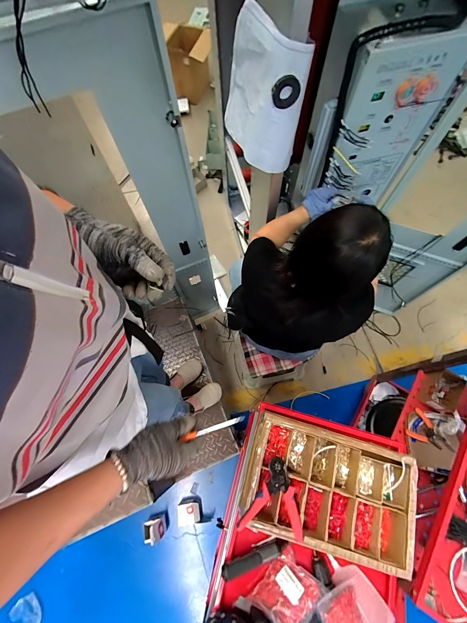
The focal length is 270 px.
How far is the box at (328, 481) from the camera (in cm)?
69.4
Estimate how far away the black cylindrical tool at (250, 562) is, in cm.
68.8
